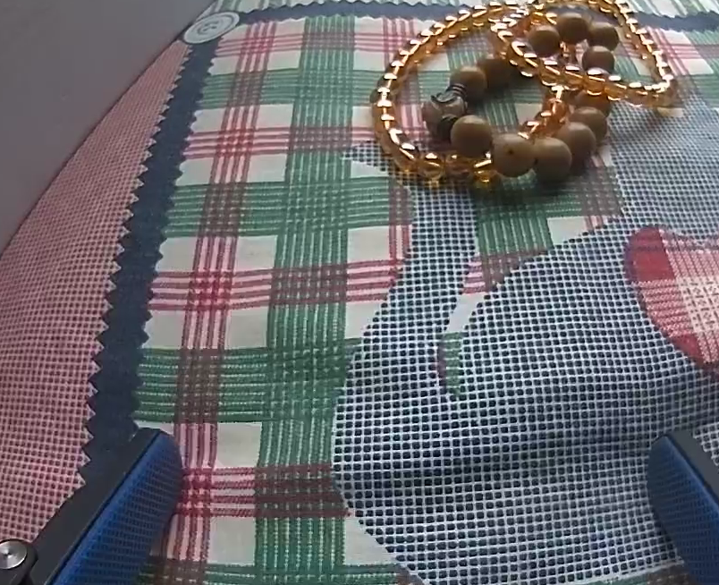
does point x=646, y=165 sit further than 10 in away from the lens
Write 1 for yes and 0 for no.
0
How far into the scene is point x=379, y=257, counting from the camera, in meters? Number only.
0.132
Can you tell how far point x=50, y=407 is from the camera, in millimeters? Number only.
118
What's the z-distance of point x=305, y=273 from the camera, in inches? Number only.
5.2
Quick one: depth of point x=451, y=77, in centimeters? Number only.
15.9
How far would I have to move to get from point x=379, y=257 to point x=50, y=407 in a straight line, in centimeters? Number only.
9.0
